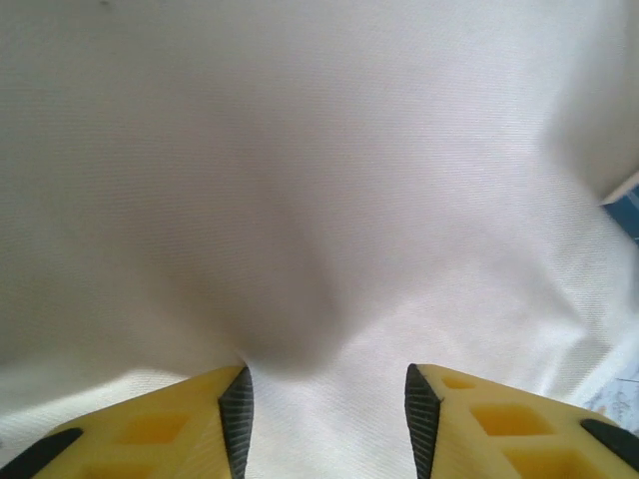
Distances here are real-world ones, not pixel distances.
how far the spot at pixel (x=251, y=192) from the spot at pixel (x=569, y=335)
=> Roughly 0.124 m.
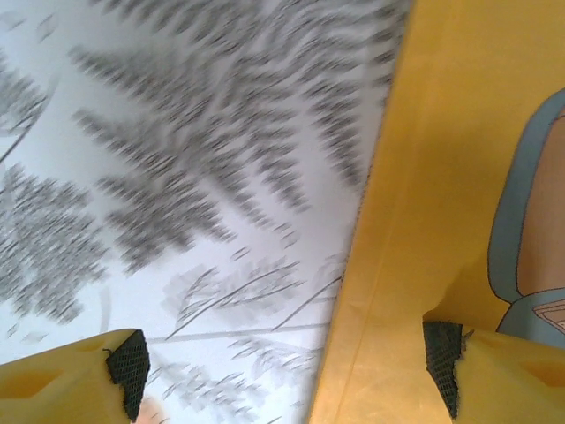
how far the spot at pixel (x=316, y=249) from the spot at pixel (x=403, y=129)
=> Roughly 0.042 m.
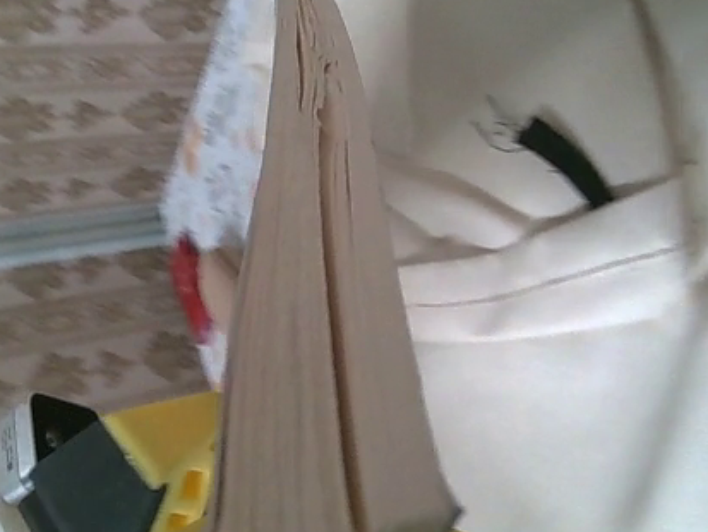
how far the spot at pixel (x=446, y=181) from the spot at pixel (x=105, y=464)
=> Roughly 0.179 m.
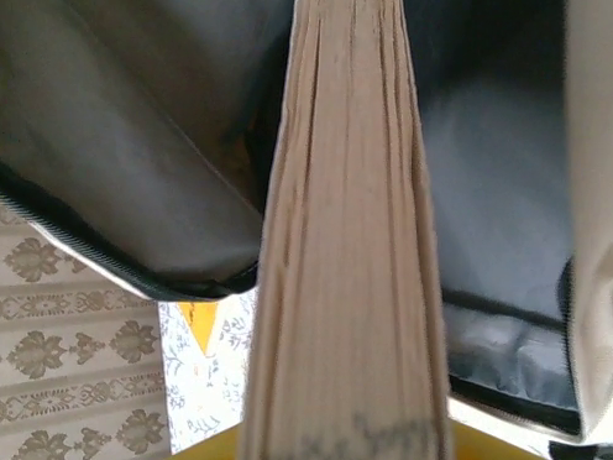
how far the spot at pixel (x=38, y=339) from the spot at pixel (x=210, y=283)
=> Roughly 0.629 m.
